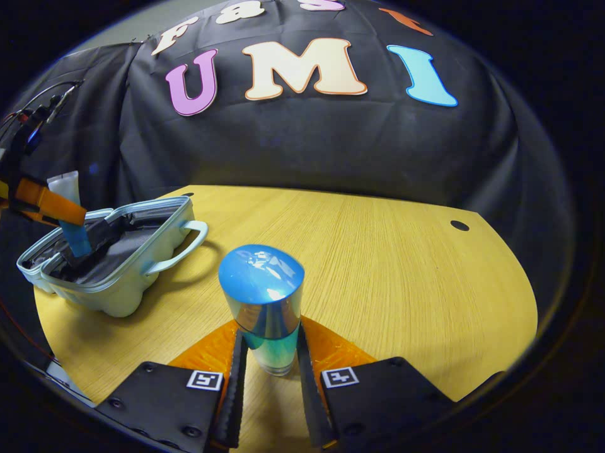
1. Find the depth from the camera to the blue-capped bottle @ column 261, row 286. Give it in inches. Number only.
2.8
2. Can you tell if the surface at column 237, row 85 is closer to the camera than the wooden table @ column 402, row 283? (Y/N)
N
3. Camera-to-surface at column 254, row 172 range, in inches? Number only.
26.4
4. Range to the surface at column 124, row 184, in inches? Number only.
29.8
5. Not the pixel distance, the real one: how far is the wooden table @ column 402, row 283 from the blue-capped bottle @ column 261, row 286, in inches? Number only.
9.7
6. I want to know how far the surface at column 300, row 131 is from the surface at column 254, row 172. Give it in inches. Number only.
9.1
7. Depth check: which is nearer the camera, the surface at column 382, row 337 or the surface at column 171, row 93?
surface at column 382, row 337
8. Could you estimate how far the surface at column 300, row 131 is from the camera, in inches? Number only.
22.0
